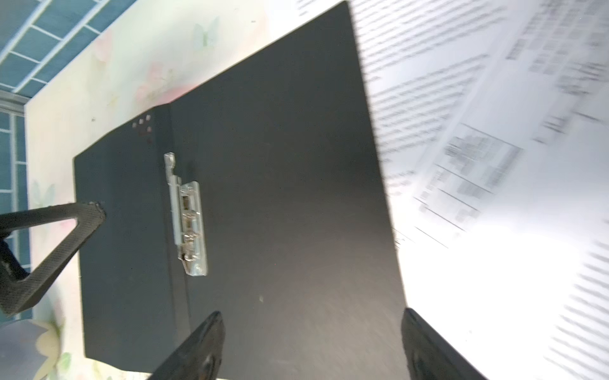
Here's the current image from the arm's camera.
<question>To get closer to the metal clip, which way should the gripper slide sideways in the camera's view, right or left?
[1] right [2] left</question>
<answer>[2]</answer>
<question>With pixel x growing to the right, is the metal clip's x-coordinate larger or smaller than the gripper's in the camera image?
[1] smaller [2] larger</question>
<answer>[1]</answer>
